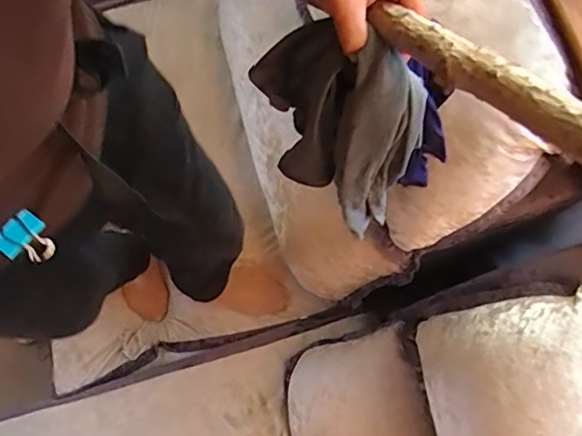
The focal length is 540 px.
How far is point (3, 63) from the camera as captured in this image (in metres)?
0.250

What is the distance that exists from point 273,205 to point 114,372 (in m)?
0.476

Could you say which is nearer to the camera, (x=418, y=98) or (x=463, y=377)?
(x=418, y=98)

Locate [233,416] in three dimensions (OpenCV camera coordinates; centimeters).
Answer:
(-10.9, 38.3, 104.9)

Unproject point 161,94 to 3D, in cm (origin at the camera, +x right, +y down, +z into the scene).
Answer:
(-14.6, -14.1, 62.2)

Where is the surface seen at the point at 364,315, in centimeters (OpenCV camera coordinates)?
(15.4, 20.4, 111.6)

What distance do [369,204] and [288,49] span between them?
7.94 inches

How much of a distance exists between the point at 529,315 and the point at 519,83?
0.440 meters

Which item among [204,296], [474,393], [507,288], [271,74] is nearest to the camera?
[271,74]

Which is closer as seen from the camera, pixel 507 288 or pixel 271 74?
pixel 271 74

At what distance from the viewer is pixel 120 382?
1.102m

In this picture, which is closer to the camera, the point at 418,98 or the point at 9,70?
the point at 9,70

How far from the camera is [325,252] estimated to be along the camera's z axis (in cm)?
94.7

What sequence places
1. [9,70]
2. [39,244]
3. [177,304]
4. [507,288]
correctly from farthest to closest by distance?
[177,304]
[507,288]
[39,244]
[9,70]

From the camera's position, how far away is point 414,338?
866 mm

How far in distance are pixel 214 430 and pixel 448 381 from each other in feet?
1.716

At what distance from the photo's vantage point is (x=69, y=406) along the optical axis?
3.536 feet

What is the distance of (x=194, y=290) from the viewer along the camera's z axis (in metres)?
1.014

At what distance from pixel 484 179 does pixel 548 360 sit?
235mm

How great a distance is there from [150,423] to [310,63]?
859 millimetres

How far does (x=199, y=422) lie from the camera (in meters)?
1.056

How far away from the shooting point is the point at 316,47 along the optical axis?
1.434 ft

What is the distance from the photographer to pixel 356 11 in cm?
40.0
